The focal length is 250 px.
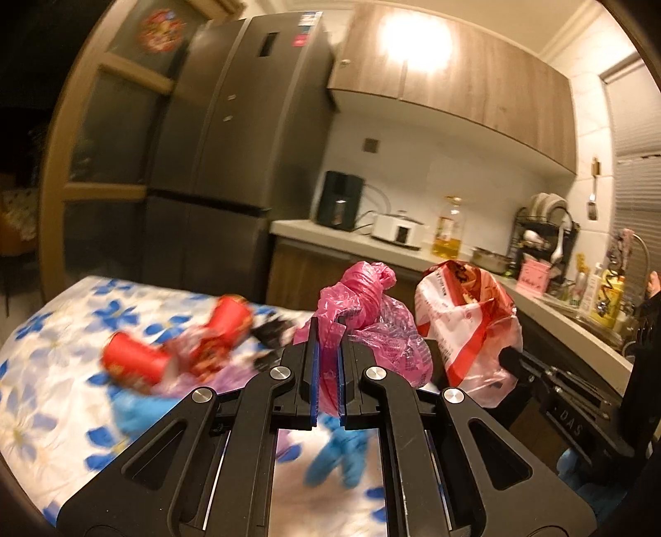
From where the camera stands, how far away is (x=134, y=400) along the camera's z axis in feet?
0.51

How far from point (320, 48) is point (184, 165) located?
2.673ft

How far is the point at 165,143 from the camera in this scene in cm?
92.2

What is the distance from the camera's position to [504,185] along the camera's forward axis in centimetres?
126.3

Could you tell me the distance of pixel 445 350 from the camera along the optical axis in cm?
16.3

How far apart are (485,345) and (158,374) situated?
1.061 ft

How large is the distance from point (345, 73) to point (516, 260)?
138.9 cm

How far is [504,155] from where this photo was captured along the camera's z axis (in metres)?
1.17

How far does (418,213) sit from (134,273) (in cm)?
168.3

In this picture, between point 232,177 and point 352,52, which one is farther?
point 352,52

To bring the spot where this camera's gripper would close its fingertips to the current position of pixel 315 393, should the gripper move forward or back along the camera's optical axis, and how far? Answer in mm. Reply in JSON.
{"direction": "back", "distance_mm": 59}

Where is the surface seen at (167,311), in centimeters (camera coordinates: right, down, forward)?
(-30.8, 9.3, 40.7)

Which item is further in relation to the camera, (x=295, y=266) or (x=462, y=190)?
(x=462, y=190)

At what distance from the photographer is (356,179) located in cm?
126.4

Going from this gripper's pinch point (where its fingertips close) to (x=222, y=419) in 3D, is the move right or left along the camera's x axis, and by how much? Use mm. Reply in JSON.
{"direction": "left", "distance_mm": 31}

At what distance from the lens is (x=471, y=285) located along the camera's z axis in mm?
214

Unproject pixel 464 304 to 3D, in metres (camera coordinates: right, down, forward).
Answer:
(0.123, 0.037, 0.201)

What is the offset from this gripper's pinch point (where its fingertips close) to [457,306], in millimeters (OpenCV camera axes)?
(115, 3, 68)

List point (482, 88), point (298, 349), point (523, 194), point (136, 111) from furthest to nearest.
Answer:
1. point (523, 194)
2. point (482, 88)
3. point (136, 111)
4. point (298, 349)

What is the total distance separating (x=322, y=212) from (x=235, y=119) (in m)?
0.63

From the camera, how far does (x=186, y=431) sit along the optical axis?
0.05 m

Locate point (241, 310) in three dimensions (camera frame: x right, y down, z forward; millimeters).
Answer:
(-140, 77, 386)

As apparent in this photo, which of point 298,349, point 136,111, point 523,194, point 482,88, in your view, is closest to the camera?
point 298,349

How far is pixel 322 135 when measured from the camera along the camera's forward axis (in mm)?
1287

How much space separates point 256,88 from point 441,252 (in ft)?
3.81

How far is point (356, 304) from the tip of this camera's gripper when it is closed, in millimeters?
22
